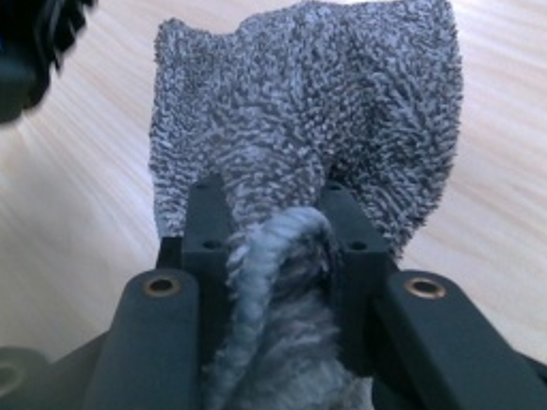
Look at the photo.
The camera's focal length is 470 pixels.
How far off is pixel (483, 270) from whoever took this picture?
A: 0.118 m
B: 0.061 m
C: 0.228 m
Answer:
C
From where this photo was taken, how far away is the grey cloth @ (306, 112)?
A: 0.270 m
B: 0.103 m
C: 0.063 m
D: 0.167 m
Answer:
B
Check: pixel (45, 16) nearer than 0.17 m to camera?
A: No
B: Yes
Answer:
B
